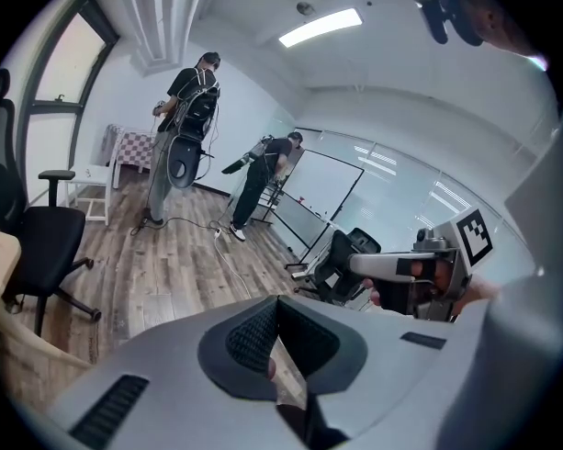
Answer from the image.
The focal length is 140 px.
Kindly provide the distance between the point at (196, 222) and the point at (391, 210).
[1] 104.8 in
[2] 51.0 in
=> [1]
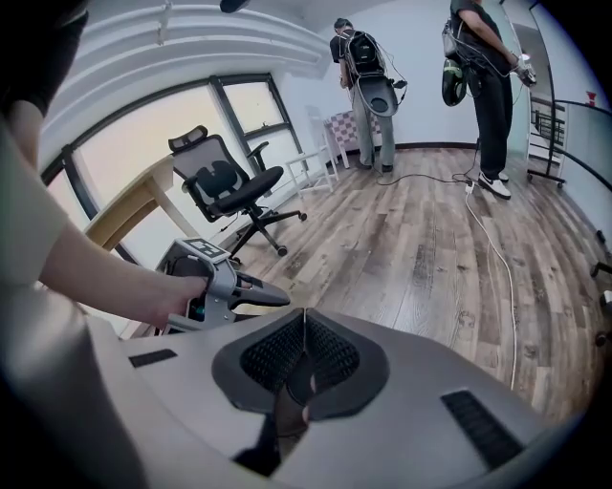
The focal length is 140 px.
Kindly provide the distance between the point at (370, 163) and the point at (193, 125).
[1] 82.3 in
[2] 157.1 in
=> [1]
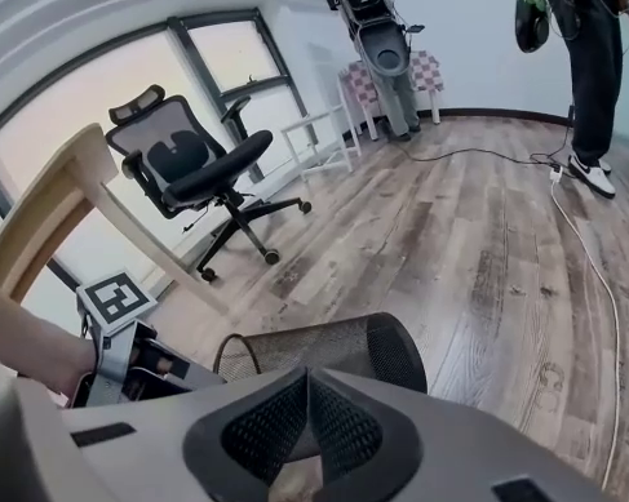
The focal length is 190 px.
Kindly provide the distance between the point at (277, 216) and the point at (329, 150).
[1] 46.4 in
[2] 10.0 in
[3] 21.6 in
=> [1]
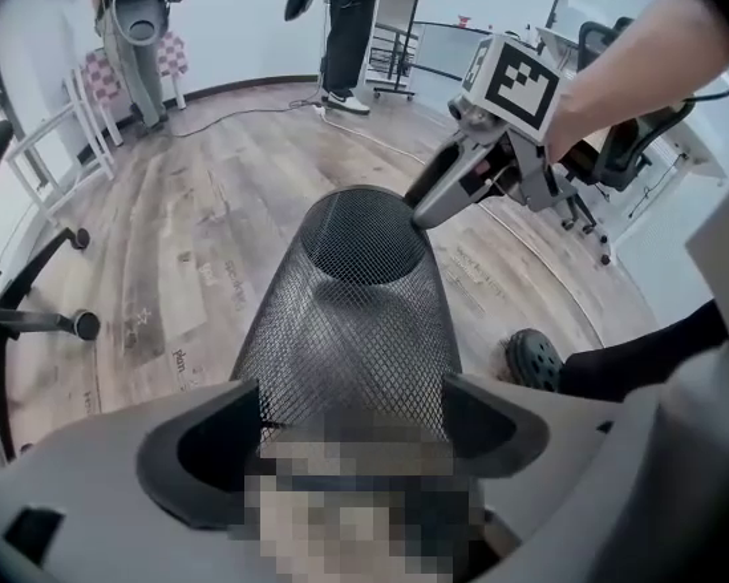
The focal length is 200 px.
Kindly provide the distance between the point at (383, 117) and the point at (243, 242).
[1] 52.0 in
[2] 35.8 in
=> [1]
